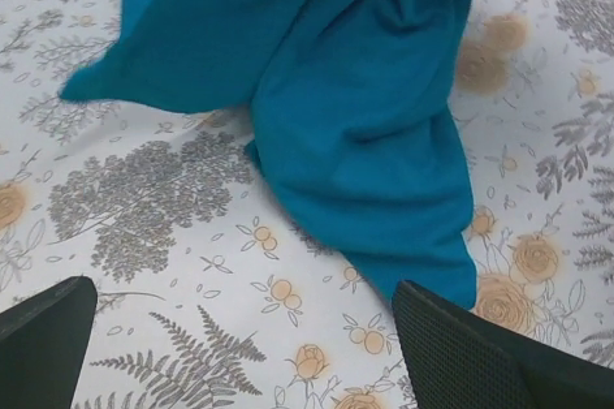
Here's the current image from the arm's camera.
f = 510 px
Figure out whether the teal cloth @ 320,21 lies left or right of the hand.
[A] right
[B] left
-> A
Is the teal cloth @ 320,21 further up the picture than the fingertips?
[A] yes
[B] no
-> A
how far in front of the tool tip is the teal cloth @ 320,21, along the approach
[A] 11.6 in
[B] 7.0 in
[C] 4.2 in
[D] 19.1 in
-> B
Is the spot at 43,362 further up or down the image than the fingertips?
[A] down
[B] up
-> A
